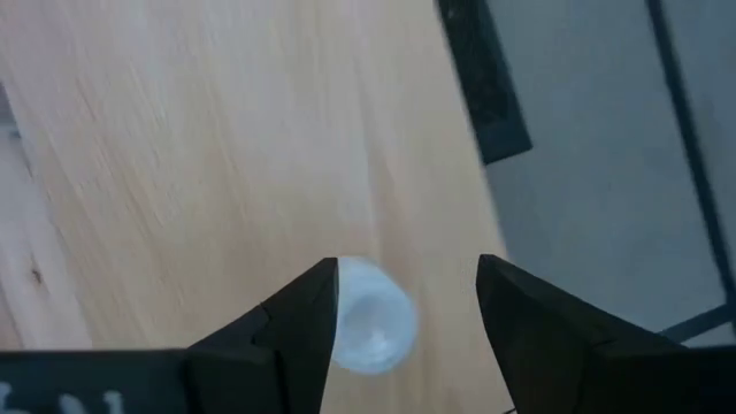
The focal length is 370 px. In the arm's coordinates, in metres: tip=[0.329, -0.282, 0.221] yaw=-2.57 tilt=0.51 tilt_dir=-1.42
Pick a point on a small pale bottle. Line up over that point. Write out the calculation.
Small pale bottle: pixel (370, 315)
Spot straight below the gripper: (360, 263)
Offset right in the image ≈ 0.005 m
Offset up in the image ≈ -0.024 m
Image right, in the arm's axes = (cos(yaw), sin(yaw)) = (cos(-2.57), sin(-2.57)) = (-0.841, -0.541)
Image up, in the arm's axes = (-sin(yaw), cos(yaw)) = (0.541, -0.841)
Move = offset right · image right + offset up · image up = 0.005 · (-0.841, -0.541) + (-0.024) · (0.541, -0.841) = (-0.017, 0.017) m
Goal = tip + move = (0.329, -0.282) + (-0.017, 0.017) = (0.312, -0.265) m
Length of the move = √((-0.017)² + 0.017²) = 0.024 m
Already lined up (within 0.02 m)? 0.024 ≥ 0.02, so no
